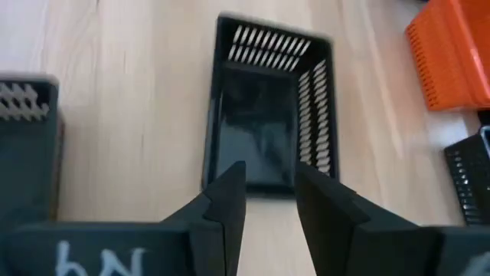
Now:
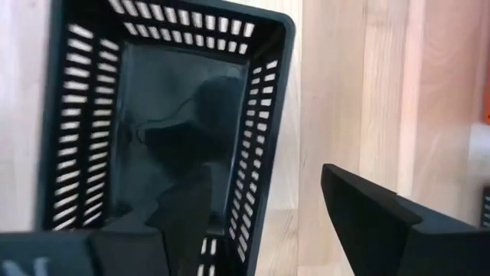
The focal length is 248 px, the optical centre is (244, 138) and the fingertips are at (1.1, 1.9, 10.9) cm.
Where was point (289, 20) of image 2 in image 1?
[331, 38]
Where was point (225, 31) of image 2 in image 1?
[290, 51]
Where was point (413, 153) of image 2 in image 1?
[398, 129]
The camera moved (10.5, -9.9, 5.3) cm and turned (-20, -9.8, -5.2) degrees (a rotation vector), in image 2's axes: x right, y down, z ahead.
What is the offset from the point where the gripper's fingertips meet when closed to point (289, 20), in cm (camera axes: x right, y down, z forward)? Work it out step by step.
In image 1: (331, 38)
Lens distortion: small
Corrected for the turn = (331, 38) rotated by (20, 9.8, 5.2) degrees = (430, -88)
Shift in x = 430 - 289 = 141 px
Pixels from centre = 430 - 244 = 186 px
Depth = (focal length * move right - pixels from centre * move ahead) / shift = (248 * 10.5 - 186 * 5.3) / 141 = (2604 - 985.8) / 141 = 1618.2 / 141 = 11.5 cm
Right of the camera = (x - centre x) * depth / focal length = (289 - 244) * 11.5 / 248 = 2.1 cm
Down from the camera = (y - centre y) * depth / focal length = (20 - 138) * 11.5 / 248 = -5.5 cm
Offset = (right, down, depth) - fingertips = (2.1, -5.5, 11.5) - (1.1, 1.9, 10.9) = (1.0, -7.4, 0.6) cm
Between the fingers? no
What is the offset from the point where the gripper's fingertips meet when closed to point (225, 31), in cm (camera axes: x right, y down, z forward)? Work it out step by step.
In image 1: (290, 51)
Lens distortion: small
Corrected for the turn = (290, 51) rotated by (20, 9.8, 5.2) degrees = (367, -66)
Shift in x = 367 - 225 = 142 px
Pixels from centre = 367 - 244 = 123 px
Depth = (focal length * move right - pixels from centre * move ahead) / shift = (248 * 10.5 - 123 * 5.3) / 142 = (2604 - 651.9) / 142 = 1952.1 / 142 = 13.7 cm
Right of the camera = (x - centre x) * depth / focal length = (225 - 244) * 13.7 / 248 = -1.0 cm
Down from the camera = (y - centre y) * depth / focal length = (31 - 138) * 13.7 / 248 = -5.9 cm
Offset = (right, down, depth) - fingertips = (-1.0, -5.9, 13.7) - (1.1, 1.9, 10.9) = (-2.1, -7.8, 2.8) cm
Between the fingers? no
